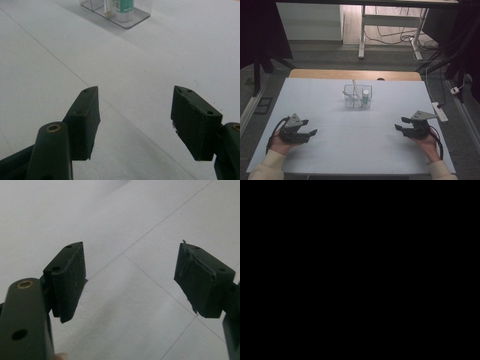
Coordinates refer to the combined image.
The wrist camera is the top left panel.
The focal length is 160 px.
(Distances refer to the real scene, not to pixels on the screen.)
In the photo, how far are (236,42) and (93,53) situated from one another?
19.2 centimetres

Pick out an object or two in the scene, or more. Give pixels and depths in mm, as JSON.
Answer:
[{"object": "container", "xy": [116, 11], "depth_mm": 243}]

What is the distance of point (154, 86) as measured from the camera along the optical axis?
0.587 feet

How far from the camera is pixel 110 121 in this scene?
6.13 inches

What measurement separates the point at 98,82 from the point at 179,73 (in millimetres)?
95

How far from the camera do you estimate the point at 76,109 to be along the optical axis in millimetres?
75

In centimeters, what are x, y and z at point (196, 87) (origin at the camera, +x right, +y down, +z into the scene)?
(8.3, -0.3, 17.5)

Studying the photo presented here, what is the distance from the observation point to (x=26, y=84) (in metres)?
0.190

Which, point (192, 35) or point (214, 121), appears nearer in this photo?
point (214, 121)

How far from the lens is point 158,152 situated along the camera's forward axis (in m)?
0.137

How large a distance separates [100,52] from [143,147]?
134 mm

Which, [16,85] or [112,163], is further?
[16,85]

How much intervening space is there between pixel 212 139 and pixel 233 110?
0.111m

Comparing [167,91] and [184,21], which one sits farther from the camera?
[184,21]

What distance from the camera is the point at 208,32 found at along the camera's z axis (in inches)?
9.12

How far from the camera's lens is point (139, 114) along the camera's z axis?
0.522 ft

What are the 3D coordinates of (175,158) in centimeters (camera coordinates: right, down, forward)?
(4.5, 5.6, 13.3)

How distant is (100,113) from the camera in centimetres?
16.1
